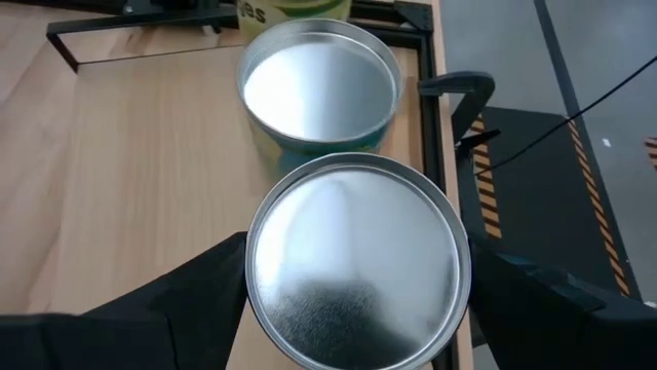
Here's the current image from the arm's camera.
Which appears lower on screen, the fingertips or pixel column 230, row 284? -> pixel column 230, row 284
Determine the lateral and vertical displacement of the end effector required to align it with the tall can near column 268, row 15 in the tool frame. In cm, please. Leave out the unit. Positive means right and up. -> [-3.9, 7.7]
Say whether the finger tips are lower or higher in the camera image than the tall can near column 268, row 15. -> lower
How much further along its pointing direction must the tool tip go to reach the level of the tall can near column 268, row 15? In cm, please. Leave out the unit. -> 8.8
